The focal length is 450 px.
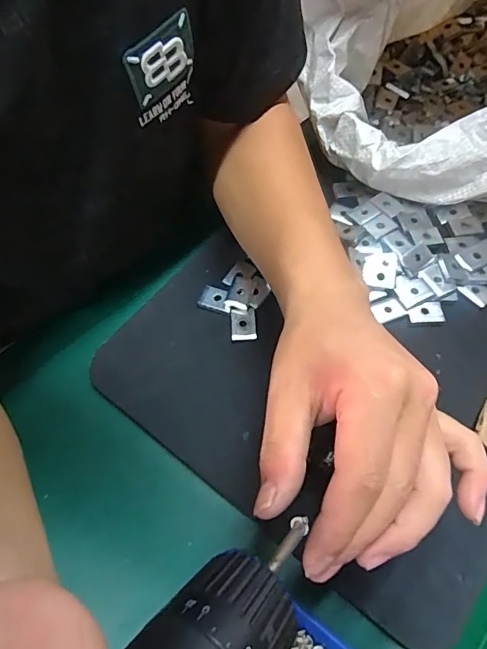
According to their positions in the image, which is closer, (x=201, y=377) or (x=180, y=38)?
(x=180, y=38)

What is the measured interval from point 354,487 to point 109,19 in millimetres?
231

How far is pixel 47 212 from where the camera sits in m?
0.25

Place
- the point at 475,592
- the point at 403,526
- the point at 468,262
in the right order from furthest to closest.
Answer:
the point at 468,262 → the point at 475,592 → the point at 403,526

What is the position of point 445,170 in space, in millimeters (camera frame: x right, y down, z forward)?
(171, -130, 378)

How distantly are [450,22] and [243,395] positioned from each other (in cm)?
48.7

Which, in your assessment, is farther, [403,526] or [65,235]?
[65,235]

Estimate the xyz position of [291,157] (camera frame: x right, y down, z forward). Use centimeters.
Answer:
(3.4, -11.9, 31.7)

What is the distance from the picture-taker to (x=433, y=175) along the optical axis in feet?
1.25

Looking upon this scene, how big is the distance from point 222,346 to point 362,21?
12.26 inches

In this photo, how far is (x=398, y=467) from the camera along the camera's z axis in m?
0.18

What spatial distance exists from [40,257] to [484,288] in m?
0.34

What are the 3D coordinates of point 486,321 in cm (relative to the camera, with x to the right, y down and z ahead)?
(19.6, -0.3, 36.1)

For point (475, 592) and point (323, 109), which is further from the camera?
point (323, 109)

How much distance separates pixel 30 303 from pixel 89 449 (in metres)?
0.11

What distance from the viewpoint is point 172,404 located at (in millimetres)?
330

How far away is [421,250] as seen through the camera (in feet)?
1.25

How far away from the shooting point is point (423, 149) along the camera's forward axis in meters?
0.38

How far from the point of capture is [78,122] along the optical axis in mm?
225

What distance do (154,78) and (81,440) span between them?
9.22 inches

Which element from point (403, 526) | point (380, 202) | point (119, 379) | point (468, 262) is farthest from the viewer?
point (380, 202)

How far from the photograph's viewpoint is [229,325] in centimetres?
35.7

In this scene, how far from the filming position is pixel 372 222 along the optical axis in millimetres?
401
